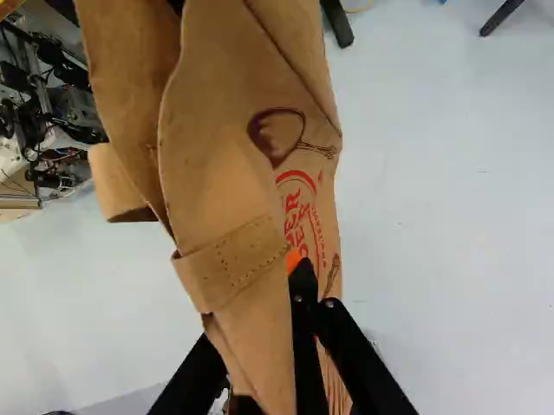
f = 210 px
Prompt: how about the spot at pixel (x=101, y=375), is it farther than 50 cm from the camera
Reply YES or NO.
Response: YES

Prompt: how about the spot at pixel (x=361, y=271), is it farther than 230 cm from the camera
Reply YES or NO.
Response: NO

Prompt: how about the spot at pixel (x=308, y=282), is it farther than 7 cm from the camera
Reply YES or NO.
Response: YES

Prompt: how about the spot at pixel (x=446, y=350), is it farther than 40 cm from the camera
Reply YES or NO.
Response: YES

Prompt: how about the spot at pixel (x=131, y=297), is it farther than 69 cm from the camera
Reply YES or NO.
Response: YES

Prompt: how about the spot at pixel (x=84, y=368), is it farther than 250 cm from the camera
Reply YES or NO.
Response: NO

